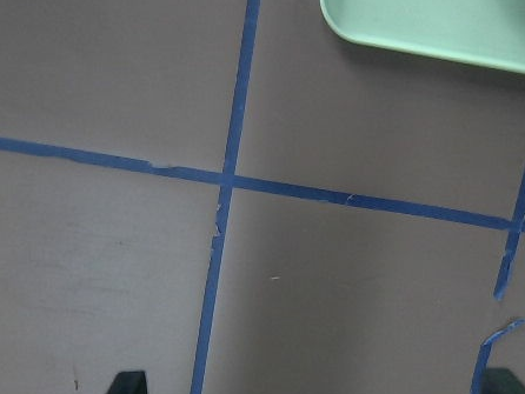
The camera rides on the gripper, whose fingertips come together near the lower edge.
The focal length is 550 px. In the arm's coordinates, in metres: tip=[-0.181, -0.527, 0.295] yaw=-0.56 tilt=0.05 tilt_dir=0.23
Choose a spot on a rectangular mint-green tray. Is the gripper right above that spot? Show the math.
Rectangular mint-green tray: pixel (491, 18)
Where the gripper would land: (281, 237)
Gap right in the picture: about 0.160 m
Gap up in the picture: about 0.164 m
Picture right, in the arm's axes = (cos(yaw), sin(yaw)) = (cos(-0.56), sin(-0.56)) = (0.847, -0.531)
Picture up, in the arm's axes = (-sin(yaw), cos(yaw)) = (0.531, 0.847)
Move = gap right * picture right + gap up * picture up = 0.160 * (0.847, -0.531) + 0.164 * (0.531, 0.847) = (0.223, 0.054) m
Goal = tip + move = (-0.181, -0.527) + (0.223, 0.054) = (0.042, -0.473) m
Length of the move = sqrt(0.223^2 + 0.054^2) = 0.229 m
Lined up (within 0.02 m)? 0.229 >= 0.02, so no
